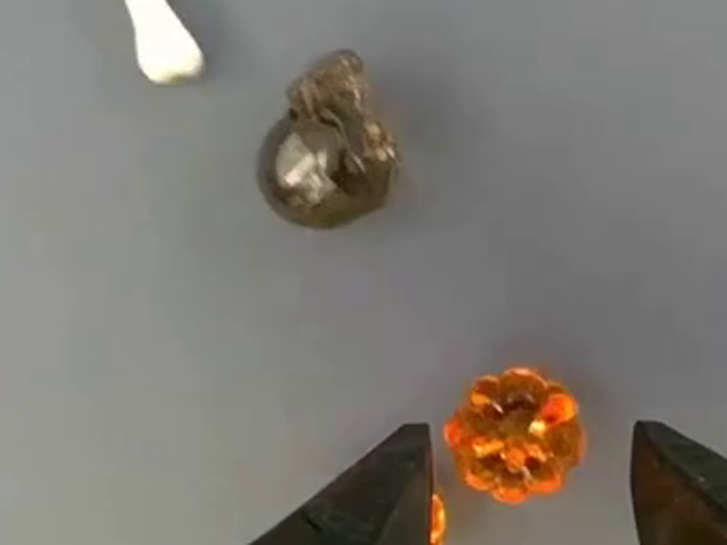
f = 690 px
Q: Guess how far the white bone at [155, 22] is from the lens. Use a full sentence.
A: The z-distance from the camera to the white bone at [155, 22] is 102 mm.
Q: How far vertically does the white bone at [155, 22] sit from the gripper's forward line, in the gripper's own frame? Use a full sentence.
A: On the wrist cam picture, the white bone at [155, 22] is away from where the fingers aim, vertically, by 65 mm up.
Q: In the gripper frame, what is the left/right and up/down move toward the small orange translucent plastic pumpkin at [513, 433]? Use a full sentence.
A: The sideways and vertical offset from the gripper's axis to the small orange translucent plastic pumpkin at [513, 433] is 3 mm left and 2 mm up.
Q: Is the dark grey skull at [325, 166] located at the right of the gripper, in this picture? Yes or no?
A: no
Q: How far is it, along the gripper's heading, from the fingertips to the dark grey skull at [325, 166]? Use a full sentence.
A: The dark grey skull at [325, 166] lies ahead of the gripper tips, along the gripper axis, by 6 mm.
